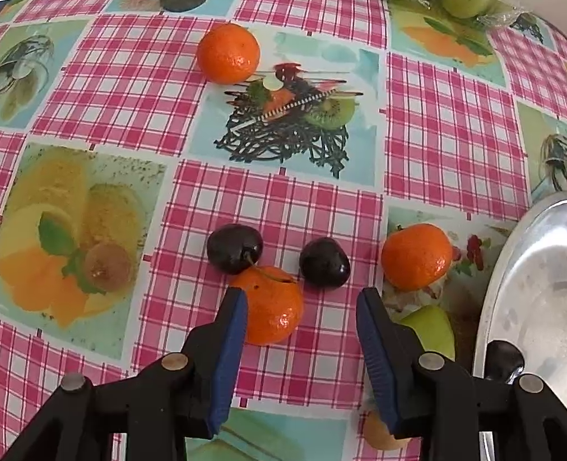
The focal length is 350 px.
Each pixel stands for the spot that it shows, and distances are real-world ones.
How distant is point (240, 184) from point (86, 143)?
107 mm

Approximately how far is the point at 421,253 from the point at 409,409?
103 millimetres

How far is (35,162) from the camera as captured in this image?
18.4cm

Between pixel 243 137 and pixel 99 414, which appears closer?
pixel 99 414

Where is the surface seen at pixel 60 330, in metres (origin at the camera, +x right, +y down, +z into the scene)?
(-0.126, 0.058, 0.159)

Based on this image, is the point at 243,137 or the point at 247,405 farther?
the point at 243,137

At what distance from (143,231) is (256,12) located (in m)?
0.19

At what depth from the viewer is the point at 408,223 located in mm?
195

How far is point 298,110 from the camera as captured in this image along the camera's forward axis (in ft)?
0.69

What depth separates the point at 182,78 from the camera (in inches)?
8.35

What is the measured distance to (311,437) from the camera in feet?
0.51

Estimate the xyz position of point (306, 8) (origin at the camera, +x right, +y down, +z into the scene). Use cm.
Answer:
(1.7, -18.2, 24.1)

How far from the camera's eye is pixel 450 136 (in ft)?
0.71

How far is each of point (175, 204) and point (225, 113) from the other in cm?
6.7

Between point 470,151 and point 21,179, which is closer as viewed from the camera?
point 21,179

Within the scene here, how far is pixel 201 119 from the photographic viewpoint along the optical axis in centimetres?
20.4

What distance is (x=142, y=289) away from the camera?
17.2 cm

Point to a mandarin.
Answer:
(273, 305)
